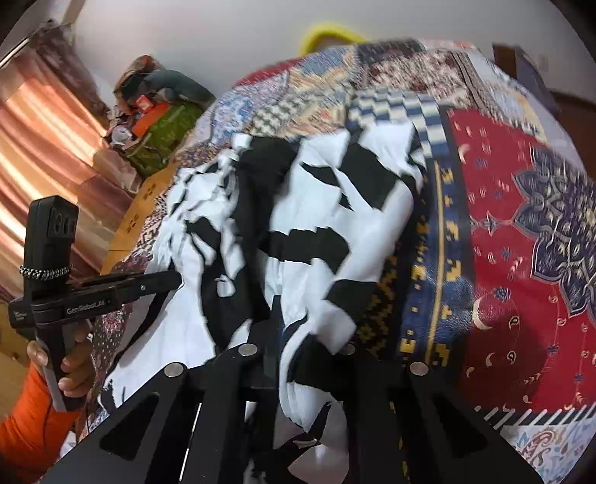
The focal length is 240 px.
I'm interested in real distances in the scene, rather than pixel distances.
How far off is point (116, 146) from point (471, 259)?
6.829 ft

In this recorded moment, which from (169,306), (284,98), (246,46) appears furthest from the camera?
(246,46)

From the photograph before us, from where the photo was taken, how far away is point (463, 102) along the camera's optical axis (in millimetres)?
217

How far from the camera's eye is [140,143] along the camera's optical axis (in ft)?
4.058

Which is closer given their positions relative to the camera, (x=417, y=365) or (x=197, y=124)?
(x=417, y=365)

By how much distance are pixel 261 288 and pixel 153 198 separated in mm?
740

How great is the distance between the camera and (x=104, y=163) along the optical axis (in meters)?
1.303

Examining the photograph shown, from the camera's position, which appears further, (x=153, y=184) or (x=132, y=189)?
(x=132, y=189)

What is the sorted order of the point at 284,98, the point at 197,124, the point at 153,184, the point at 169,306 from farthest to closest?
the point at 153,184
the point at 197,124
the point at 284,98
the point at 169,306

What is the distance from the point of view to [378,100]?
0.627ft

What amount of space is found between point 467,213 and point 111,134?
213.5 centimetres

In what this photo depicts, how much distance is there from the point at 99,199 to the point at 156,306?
1.711m

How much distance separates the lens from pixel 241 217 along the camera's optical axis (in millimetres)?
133

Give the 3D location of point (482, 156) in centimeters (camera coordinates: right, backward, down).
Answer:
(12.3, -11.4, -5.7)

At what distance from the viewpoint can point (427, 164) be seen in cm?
13.5

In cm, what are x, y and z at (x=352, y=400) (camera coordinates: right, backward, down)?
(1.7, -6.0, 4.8)

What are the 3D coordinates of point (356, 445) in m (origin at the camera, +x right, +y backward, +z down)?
(0.015, -0.040, 0.049)

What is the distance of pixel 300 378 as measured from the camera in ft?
0.216

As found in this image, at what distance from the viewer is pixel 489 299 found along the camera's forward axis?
0.268 feet

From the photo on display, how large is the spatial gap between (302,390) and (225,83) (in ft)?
5.532

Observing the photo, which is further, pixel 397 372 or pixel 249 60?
pixel 249 60

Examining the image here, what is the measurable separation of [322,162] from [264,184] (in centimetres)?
3.9

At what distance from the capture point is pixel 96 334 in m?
0.328
